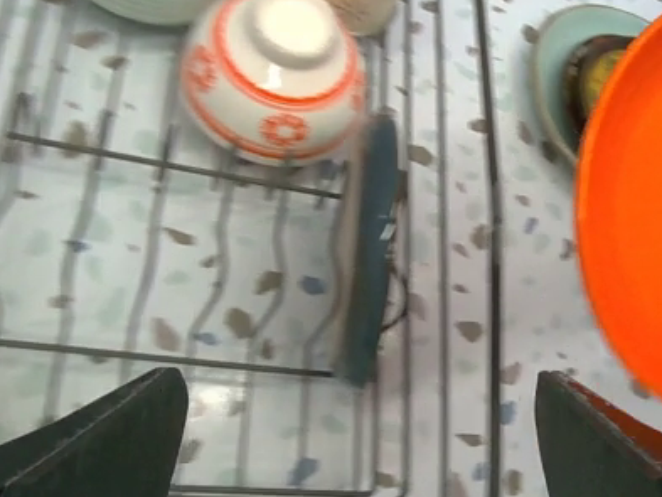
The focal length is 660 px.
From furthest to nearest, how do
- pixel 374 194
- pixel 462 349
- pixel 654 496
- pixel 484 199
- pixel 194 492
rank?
pixel 484 199 > pixel 462 349 > pixel 194 492 > pixel 374 194 > pixel 654 496

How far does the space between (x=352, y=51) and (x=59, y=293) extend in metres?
0.210

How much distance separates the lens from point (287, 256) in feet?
1.311

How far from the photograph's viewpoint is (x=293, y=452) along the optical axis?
0.357 meters

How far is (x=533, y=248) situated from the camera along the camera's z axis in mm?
459

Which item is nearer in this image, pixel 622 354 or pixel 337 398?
pixel 622 354

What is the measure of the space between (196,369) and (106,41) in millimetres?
210

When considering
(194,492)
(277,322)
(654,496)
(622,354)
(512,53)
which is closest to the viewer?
(654,496)

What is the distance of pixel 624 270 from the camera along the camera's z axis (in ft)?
0.713

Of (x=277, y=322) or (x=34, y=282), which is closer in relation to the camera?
(x=34, y=282)

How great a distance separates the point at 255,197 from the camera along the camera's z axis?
1.340 feet

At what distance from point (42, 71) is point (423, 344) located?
27.5cm

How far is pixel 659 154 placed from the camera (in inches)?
8.78

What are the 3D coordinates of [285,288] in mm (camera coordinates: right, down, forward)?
(-26, 24, 392)

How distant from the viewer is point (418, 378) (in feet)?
1.296

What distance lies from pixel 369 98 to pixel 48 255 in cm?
23.2

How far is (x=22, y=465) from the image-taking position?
9.3cm

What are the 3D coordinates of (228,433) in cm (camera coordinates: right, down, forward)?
(-5.4, 9.8, 35.1)

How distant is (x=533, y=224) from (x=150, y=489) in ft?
1.274

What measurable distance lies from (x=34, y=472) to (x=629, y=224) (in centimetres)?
19.7

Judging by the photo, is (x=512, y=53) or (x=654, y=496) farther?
(x=512, y=53)

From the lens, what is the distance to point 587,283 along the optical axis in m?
0.195

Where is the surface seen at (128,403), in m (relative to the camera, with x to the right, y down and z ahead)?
(-0.036, 0.028, 0.121)
